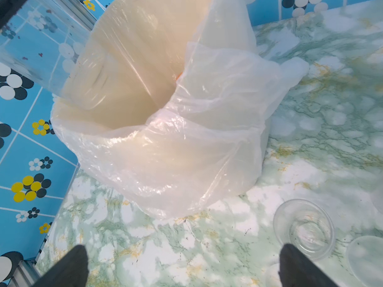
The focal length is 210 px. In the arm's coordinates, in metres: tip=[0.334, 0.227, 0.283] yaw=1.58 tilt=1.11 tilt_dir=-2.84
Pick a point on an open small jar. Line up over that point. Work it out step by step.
Open small jar: pixel (303, 228)
Spot straight below the gripper: (277, 273)
Gap right in the image ≈ 0.046 m
Gap up in the image ≈ 0.051 m
Image right, in the arm's axes = (cos(yaw), sin(yaw)) = (cos(1.58), sin(1.58)) = (-0.009, 1.000)
Image up, in the arm's axes = (-sin(yaw), cos(yaw)) = (-1.000, -0.009)
Move = gap right * image right + gap up * image up = 0.046 * (-0.009, 1.000) + 0.051 * (-1.000, -0.009) = (-0.051, 0.046) m
Target = tip + move = (0.334, 0.227) + (-0.051, 0.046) = (0.283, 0.273) m
Distance to move = sqrt((-0.051)^2 + 0.046^2) = 0.069 m
Lined up to begin with (within 0.02 m)? 0.069 >= 0.02, so no
